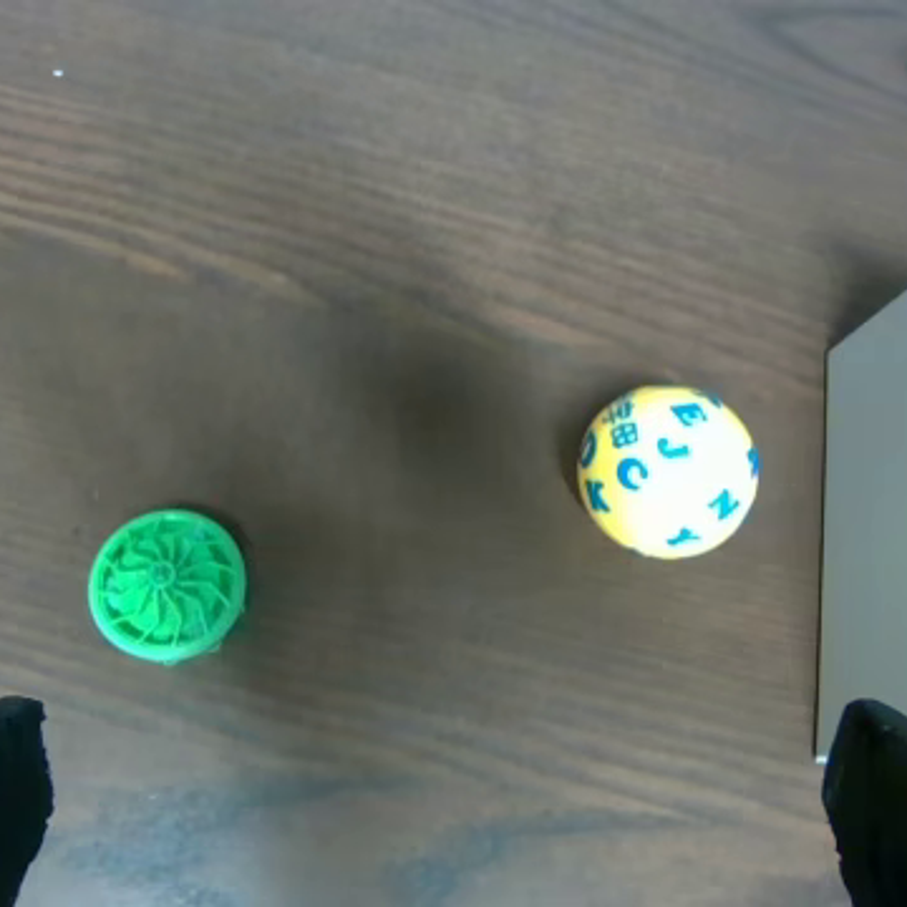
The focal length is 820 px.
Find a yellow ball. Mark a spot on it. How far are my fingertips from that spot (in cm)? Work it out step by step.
Where the fingertips would meet: at (419, 743), depth ≈ 9.5 cm
Yellow ball: at (668, 452), depth ≈ 28.3 cm
Forward = object depth − fingertip depth = 28.3 − 9.5 = 18.8 cm
Right of the fingertips ≈ 8.4 cm
Down from the fingertips ≈ -3.4 cm
Distance = √(forward² + right² + down²) = √(18.8² + 8.4² + (-3.4)²) = 20.9 cm
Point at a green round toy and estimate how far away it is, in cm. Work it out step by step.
Position in the image: (172, 570)
Opposite edges: (96, 623), (238, 552)
Span in the image = √((238 − 96)² + (623 − 552)²) = 159 px
Real span ≈ 5.2 cm
Depth = focal length × real span ÷ span in the image = 820 × 5.2 ÷ 159 = 26.8 cm
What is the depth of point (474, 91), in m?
0.41
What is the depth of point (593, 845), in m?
0.29
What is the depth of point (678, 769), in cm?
30.7
